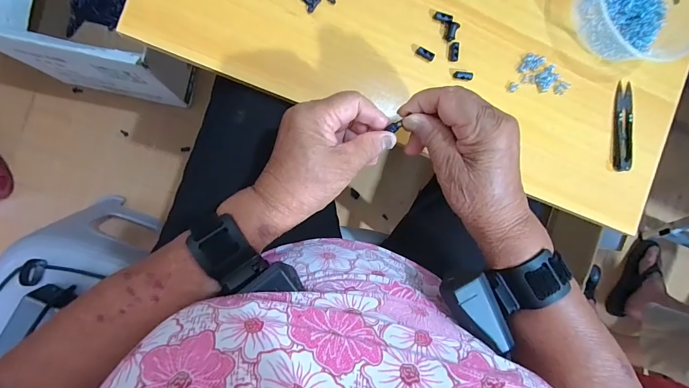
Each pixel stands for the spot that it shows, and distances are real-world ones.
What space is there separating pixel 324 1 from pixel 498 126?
215 mm

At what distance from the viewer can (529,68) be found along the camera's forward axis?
1.240ft

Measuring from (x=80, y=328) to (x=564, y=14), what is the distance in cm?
53.1

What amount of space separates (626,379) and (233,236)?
30.5 cm

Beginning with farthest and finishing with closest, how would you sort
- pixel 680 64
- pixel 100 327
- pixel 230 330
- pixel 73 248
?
pixel 73 248
pixel 680 64
pixel 100 327
pixel 230 330

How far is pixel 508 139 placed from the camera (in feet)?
0.79

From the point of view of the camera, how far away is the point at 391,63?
0.35m

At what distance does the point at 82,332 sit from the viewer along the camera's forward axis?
0.728ft

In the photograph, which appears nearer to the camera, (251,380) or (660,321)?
(251,380)

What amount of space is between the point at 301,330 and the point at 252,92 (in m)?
0.24

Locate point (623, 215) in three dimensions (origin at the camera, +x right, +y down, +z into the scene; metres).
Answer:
(0.332, 0.026, 0.409)

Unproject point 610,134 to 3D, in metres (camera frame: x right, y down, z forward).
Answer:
(0.308, -0.069, 0.399)

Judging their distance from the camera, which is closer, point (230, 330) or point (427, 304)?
point (230, 330)

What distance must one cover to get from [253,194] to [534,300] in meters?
0.23

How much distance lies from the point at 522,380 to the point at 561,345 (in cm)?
6.7

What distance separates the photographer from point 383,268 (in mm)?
312

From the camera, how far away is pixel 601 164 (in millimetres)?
405

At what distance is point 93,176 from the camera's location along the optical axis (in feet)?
2.48

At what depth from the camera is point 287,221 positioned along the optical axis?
0.871 ft

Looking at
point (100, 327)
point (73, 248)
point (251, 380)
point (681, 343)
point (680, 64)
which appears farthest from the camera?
point (681, 343)

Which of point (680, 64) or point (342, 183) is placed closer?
point (342, 183)

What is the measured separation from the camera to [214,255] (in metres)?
0.25

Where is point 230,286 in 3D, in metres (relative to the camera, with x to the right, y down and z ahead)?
(-0.086, 0.070, 0.258)
